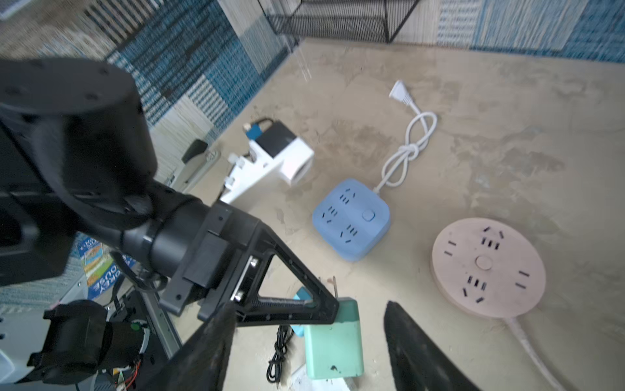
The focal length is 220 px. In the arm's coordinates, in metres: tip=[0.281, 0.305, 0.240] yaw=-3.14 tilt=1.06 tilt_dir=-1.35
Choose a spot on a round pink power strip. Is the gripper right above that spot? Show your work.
Round pink power strip: pixel (487, 264)
Going straight down, the gripper lands at: (350, 328)
Error right in the picture ≈ 0.132 m
Error up in the picture ≈ 0.061 m
Picture right, in the arm's axes = (cos(yaw), sin(yaw)) = (cos(-3.14), sin(-3.14)) = (-1.000, -0.002)
Picture up, in the arm's axes = (-sin(yaw), cos(yaw)) = (0.002, -1.000)
Move = error right · picture right + error up · picture up = 0.132 · (-1.000, -0.002) + 0.061 · (0.002, -1.000) = (-0.132, -0.061) m
Target = tip + move = (0.281, 0.305) + (-0.132, -0.061) = (0.149, 0.244) m
Length of the move = √((-0.132)² + (-0.061)²) = 0.145 m
Lined up (within 0.02 m)? 0.145 ≥ 0.02, so no
